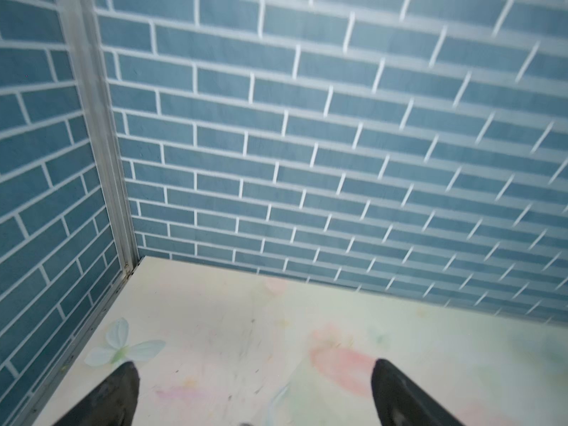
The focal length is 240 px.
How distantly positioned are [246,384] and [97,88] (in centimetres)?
51.4

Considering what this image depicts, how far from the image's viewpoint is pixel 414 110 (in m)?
0.417

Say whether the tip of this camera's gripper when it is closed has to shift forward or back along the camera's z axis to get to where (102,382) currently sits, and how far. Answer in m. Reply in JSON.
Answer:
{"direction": "back", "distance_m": 0.018}

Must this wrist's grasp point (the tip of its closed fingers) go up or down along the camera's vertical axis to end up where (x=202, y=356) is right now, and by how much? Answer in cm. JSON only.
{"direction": "down", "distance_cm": 17.0}

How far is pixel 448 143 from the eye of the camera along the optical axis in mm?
443

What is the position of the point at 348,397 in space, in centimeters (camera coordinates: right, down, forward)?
(10.4, 28.1, 38.4)

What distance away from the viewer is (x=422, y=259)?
1.840 feet

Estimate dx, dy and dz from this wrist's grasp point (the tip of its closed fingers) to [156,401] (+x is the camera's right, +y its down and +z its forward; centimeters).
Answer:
(-17.1, 19.7, 21.7)

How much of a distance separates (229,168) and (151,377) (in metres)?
0.350

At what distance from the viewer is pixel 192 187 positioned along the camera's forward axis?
1.529 ft

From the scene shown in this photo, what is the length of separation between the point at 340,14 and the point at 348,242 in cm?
36.5

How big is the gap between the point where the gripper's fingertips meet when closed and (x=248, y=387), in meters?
0.337

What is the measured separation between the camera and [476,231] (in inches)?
20.82

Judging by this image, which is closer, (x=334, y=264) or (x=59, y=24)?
(x=59, y=24)

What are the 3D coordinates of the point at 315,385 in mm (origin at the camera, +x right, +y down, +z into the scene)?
(51, 267, 385)

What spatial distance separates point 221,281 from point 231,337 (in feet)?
0.423

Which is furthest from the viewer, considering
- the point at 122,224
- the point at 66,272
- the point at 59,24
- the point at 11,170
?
the point at 122,224

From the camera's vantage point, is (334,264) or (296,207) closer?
(296,207)

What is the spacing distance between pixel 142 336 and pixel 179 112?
0.369 metres

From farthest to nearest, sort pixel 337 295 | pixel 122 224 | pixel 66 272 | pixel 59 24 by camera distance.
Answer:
1. pixel 337 295
2. pixel 122 224
3. pixel 66 272
4. pixel 59 24

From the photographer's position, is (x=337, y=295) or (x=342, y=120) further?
(x=337, y=295)

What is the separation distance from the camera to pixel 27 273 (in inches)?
11.89

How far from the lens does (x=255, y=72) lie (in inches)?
15.00

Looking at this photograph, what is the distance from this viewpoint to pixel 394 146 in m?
0.442

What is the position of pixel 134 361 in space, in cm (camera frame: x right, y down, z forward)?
(-24.2, 22.4, 34.1)

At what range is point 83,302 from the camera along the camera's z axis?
411 millimetres

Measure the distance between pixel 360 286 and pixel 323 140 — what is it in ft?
1.143
